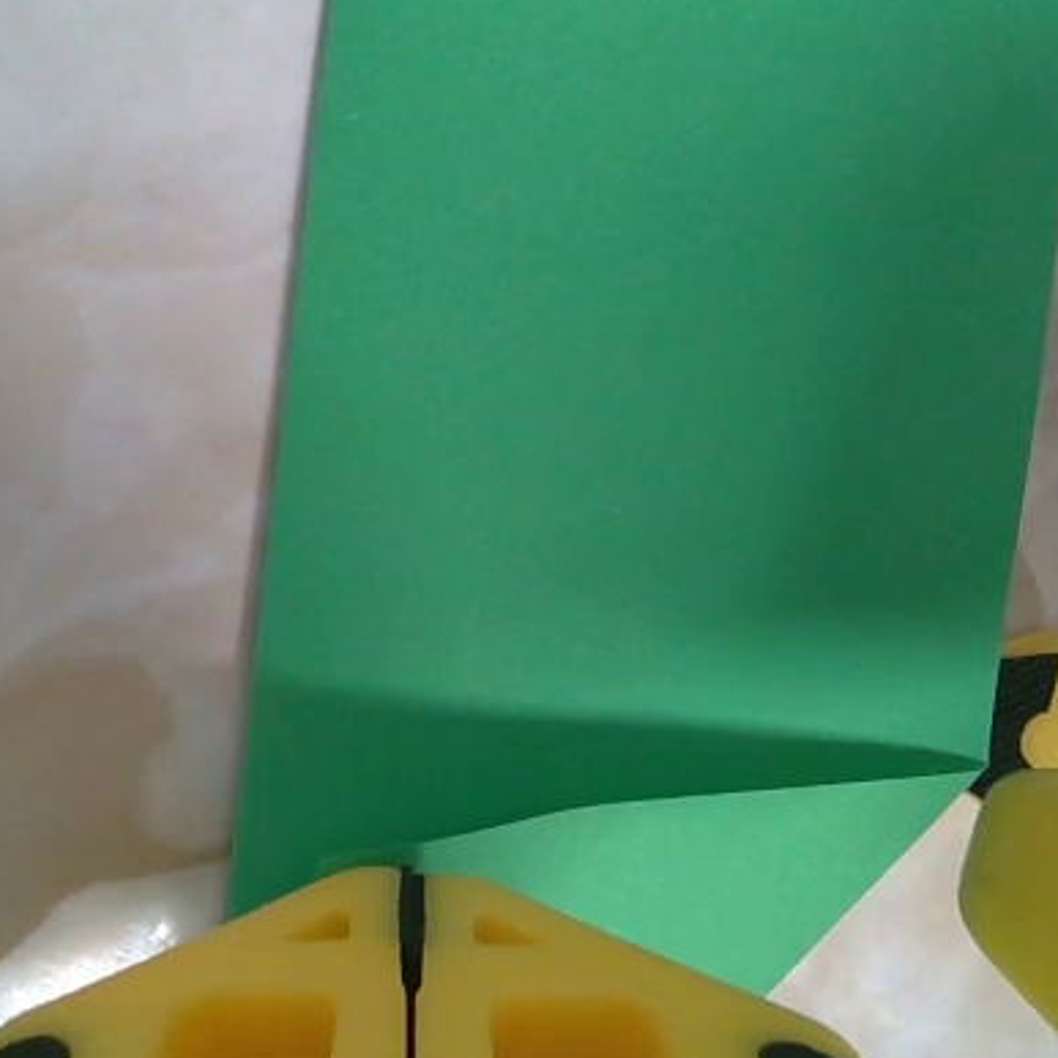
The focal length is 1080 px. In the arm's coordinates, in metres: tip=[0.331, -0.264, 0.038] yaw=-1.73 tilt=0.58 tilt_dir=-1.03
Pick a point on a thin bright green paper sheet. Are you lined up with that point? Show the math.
Thin bright green paper sheet: at (687, 165)
Spot straight below the gripper: (321, 844)
Error right in the picture ≈ 0.044 m
Error up in the picture ≈ 0.074 m
Picture right, in the arm's axes = (cos(yaw), sin(yaw)) = (cos(-1.73), sin(-1.73)) = (-0.159, -0.987)
Picture up, in the arm's axes = (-sin(yaw), cos(yaw)) = (0.987, -0.159)
Move = error right × picture right + error up × picture up = 0.044 × (-0.159, -0.987) + 0.074 × (0.987, -0.159) = (0.066, -0.055) m
New position = tip + move = (0.331, -0.264) + (0.066, -0.055) = (0.397, -0.319) m
Distance to move = √(0.066² + (-0.055)²) = 0.086 m
Lined up (within 0.02 m)? 0.086 ≥ 0.02, so no
